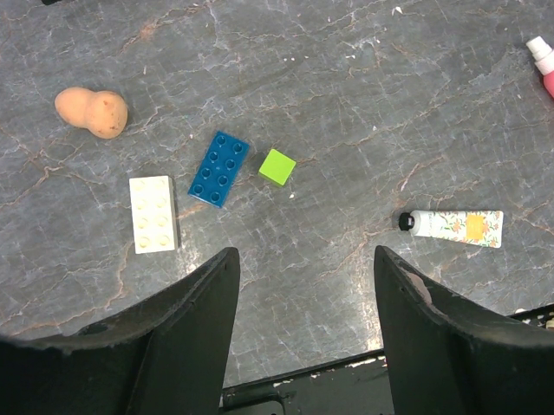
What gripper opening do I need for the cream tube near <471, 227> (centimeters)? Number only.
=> 3
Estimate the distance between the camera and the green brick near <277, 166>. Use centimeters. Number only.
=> 33
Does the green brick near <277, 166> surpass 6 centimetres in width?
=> No
